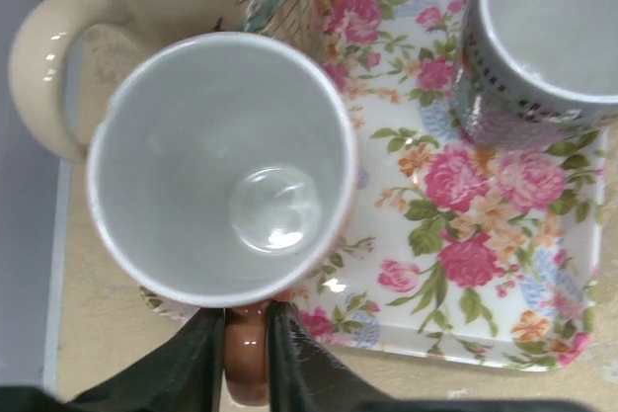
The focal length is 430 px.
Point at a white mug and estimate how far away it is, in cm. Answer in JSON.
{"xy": [171, 148], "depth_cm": 13.6}
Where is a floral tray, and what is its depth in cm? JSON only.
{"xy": [477, 296], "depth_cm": 20.0}
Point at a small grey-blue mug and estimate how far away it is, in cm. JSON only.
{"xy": [556, 59], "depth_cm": 18.5}
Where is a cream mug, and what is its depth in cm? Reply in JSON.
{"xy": [42, 89], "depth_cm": 11.3}
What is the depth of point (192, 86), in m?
0.124
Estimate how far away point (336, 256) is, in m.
0.215
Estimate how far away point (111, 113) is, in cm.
11.4
